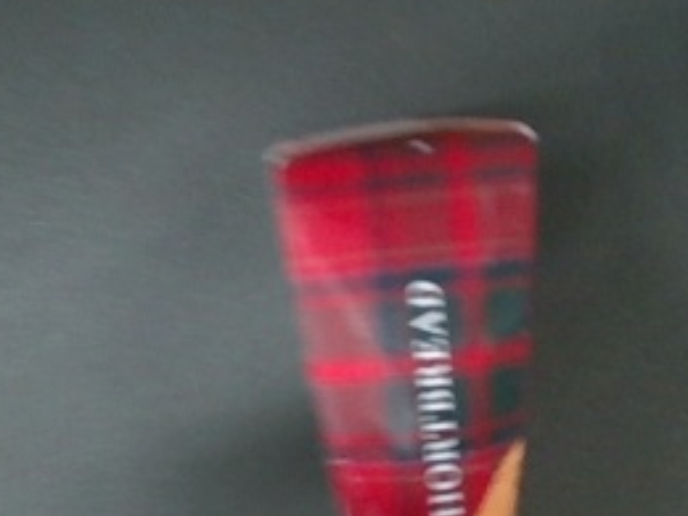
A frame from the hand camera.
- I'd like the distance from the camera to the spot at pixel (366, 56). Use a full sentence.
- The spot at pixel (366, 56) has a depth from the camera of 255 mm.
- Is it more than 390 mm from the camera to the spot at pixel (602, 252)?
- no
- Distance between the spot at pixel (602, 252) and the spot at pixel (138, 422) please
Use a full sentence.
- The distance of the spot at pixel (602, 252) from the spot at pixel (138, 422) is about 126 mm.
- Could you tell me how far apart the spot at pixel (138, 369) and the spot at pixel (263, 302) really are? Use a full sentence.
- The spot at pixel (263, 302) lies at a distance from the spot at pixel (138, 369) of about 36 mm.
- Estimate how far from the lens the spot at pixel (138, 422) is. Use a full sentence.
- The spot at pixel (138, 422) is at a depth of 260 mm.
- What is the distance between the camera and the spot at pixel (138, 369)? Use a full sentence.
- The z-distance from the camera to the spot at pixel (138, 369) is 259 mm.
